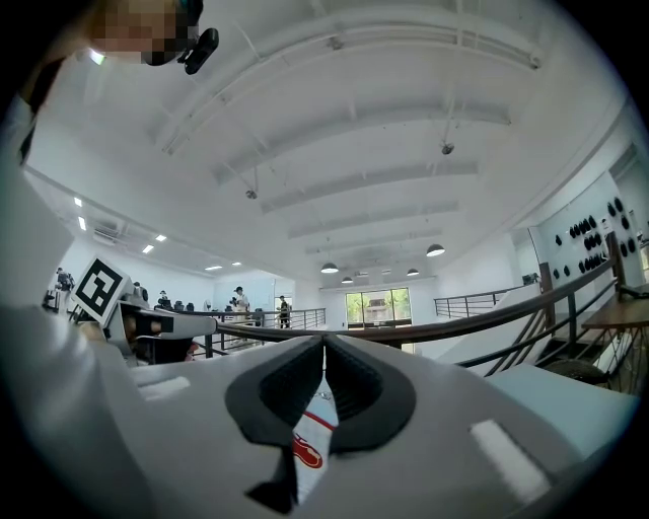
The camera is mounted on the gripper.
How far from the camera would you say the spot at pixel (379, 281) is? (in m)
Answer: roughly 6.94 m
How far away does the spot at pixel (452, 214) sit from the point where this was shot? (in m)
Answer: roughly 4.20 m
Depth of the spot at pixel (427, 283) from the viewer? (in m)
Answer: roughly 7.24 m
